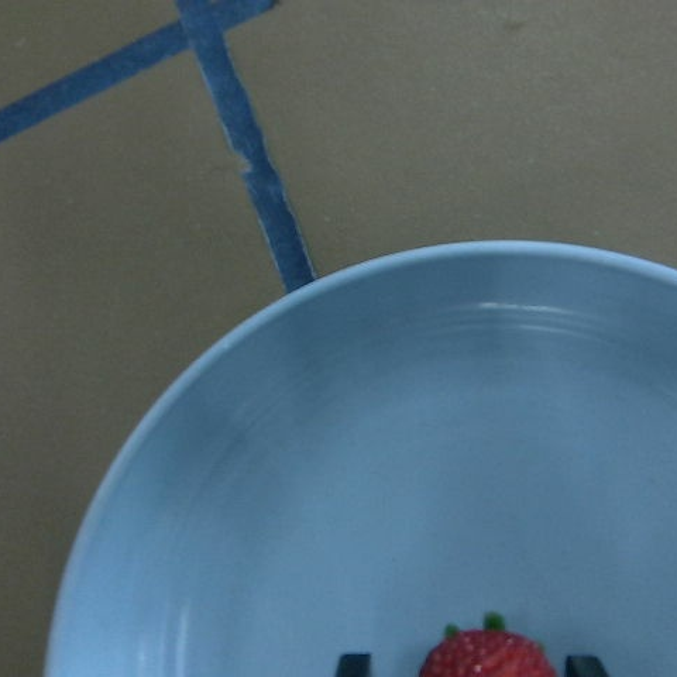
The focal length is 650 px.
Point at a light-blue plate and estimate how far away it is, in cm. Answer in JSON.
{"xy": [573, 440], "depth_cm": 15.5}
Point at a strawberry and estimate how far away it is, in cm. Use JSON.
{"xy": [491, 652], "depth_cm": 14.4}
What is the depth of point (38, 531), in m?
0.179
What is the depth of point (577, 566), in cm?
15.2
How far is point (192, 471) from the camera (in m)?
0.159
